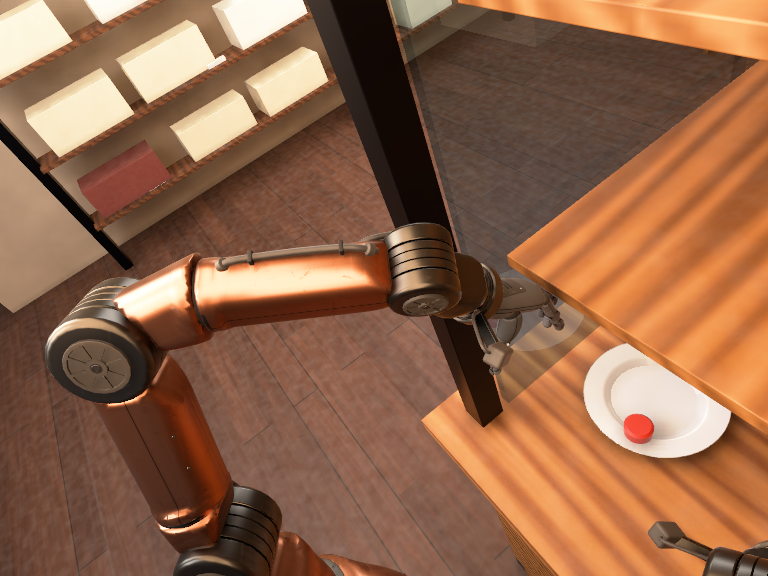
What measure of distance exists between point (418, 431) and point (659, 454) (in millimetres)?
1287

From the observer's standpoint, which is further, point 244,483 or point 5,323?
point 5,323

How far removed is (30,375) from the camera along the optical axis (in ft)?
9.836

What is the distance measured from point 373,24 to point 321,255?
20.4 cm

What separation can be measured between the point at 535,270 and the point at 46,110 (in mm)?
2999

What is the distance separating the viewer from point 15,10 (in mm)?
2558

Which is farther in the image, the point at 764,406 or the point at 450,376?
the point at 450,376

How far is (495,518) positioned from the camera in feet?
5.699

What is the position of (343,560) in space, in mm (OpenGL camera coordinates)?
(-59, -399, -766)

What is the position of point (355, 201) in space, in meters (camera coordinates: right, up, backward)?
(-0.172, 0.522, -3.154)

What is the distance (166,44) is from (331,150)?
1.187 meters

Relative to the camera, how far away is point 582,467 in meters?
0.853

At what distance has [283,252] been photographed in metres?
0.458

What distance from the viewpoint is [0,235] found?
3226mm

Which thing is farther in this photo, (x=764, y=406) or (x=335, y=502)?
(x=335, y=502)

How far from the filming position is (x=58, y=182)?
300.1 cm

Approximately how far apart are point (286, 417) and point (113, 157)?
7.242 feet

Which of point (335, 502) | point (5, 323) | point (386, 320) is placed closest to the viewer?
point (335, 502)

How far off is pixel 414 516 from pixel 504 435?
104.6 cm

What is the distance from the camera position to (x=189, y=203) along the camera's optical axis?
3.751m

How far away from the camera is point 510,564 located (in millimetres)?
1635

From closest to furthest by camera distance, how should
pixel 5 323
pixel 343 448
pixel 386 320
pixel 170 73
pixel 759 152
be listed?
pixel 759 152
pixel 343 448
pixel 386 320
pixel 170 73
pixel 5 323

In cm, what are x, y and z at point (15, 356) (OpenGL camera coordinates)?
(-223.0, -41.5, -316.5)
